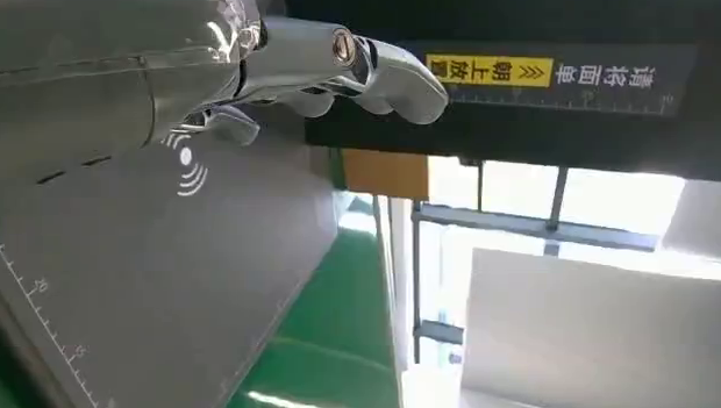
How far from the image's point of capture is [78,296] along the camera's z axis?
0.751ft

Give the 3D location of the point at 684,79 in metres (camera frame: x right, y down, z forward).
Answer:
(0.200, -0.077, 0.328)

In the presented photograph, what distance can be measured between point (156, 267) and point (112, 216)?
0.154ft

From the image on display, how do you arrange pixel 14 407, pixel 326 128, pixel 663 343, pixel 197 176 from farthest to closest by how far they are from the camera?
pixel 663 343 > pixel 326 128 > pixel 197 176 > pixel 14 407

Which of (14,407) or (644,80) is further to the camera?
(644,80)

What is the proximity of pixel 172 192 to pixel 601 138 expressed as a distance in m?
0.292

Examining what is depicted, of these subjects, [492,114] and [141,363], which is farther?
[492,114]

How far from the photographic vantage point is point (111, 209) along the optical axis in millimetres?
246

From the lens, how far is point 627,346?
11.092ft

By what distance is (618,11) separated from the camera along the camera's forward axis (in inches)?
12.61

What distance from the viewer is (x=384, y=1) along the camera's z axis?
1.202 ft

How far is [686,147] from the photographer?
0.348 meters

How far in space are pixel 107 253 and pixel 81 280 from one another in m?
0.020

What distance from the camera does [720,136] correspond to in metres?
0.339

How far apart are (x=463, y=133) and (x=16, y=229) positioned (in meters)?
0.305

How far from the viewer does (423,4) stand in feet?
1.173

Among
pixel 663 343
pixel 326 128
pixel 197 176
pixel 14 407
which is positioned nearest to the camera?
pixel 14 407

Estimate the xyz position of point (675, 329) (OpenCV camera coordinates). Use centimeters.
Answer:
(198.5, 80.0, 324.2)

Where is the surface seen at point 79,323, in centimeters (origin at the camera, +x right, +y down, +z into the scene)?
(-13.8, 5.8, 23.0)

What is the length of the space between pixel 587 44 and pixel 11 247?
0.344 m

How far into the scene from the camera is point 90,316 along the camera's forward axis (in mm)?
236

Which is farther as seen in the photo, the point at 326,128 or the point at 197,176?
the point at 326,128

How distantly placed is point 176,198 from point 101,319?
8.4 centimetres
